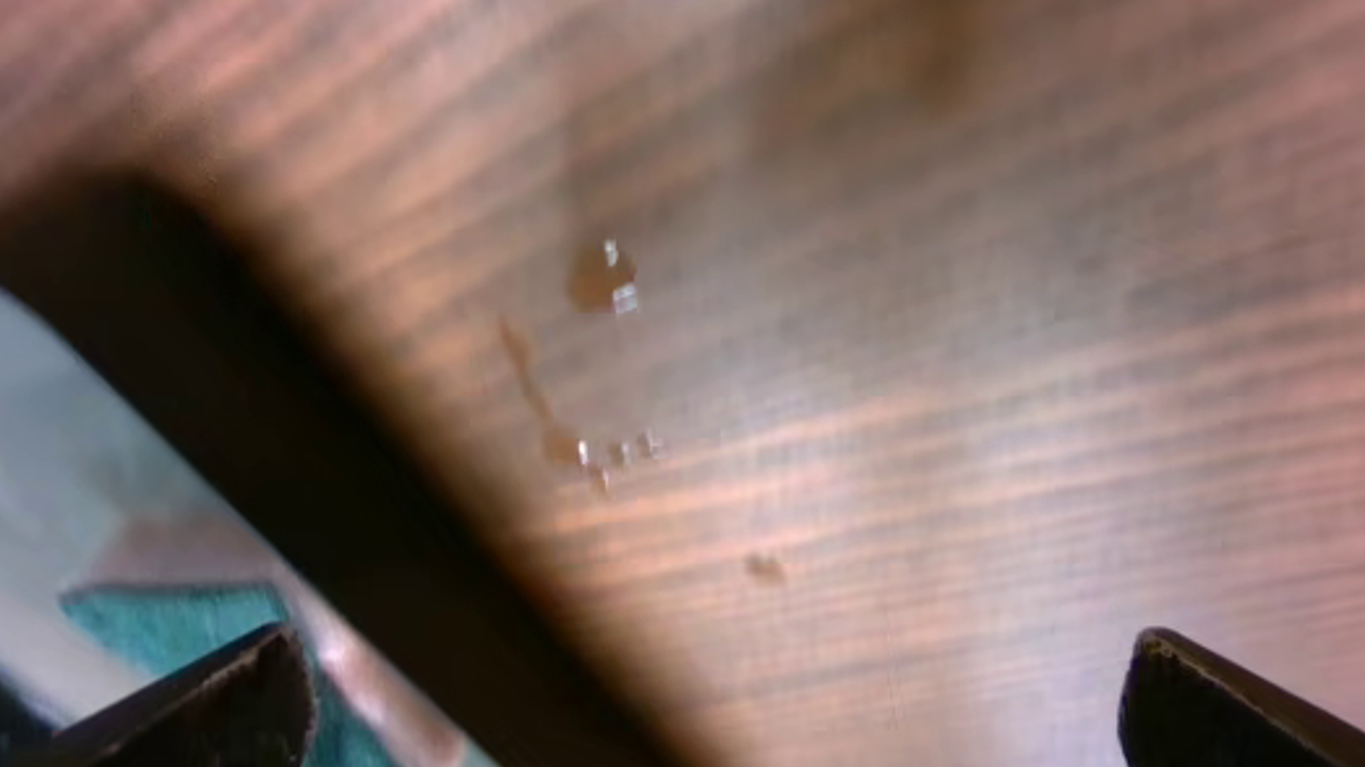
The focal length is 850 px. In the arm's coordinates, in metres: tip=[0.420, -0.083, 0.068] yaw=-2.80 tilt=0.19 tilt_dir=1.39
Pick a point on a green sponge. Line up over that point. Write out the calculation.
Green sponge: pixel (160, 624)
Where the gripper would land: (754, 329)
Error right in the image ≈ -0.156 m
Error up in the image ≈ -0.104 m
Image right, in the arm's axes = (cos(yaw), sin(yaw)) = (cos(-2.80), sin(-2.80)) = (-0.942, -0.335)
Image up, in the arm's axes = (-sin(yaw), cos(yaw)) = (0.335, -0.942)
Move = error right * image right + error up * image up = -0.156 * (-0.942, -0.335) + (-0.104) * (0.335, -0.942) = (0.112, 0.150) m
Goal = tip + move = (0.420, -0.083) + (0.112, 0.150) = (0.532, 0.067) m
Distance to move = sqrt(0.112^2 + 0.150^2) = 0.187 m
Lined up already (within 0.02 m)? 0.187 >= 0.02, so no
